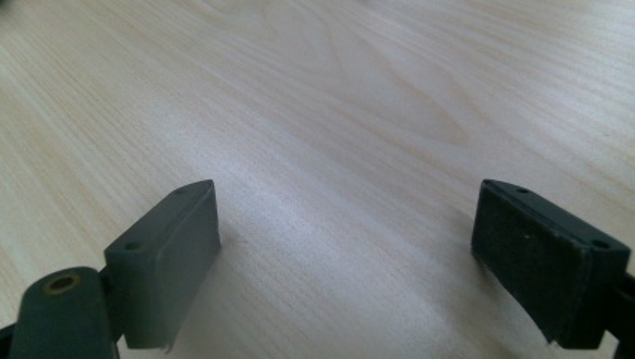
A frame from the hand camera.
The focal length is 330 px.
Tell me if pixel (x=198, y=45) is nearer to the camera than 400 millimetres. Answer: yes
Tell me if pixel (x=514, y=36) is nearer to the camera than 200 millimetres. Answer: yes
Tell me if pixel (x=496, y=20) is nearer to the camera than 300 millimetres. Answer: yes
